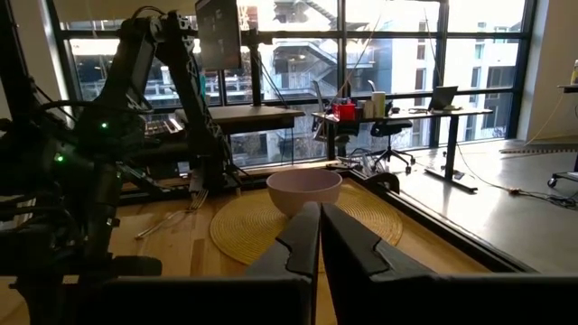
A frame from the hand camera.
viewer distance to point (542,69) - 416 cm
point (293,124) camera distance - 121 cm
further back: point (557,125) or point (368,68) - point (557,125)
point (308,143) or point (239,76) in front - point (239,76)
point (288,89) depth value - 346 cm
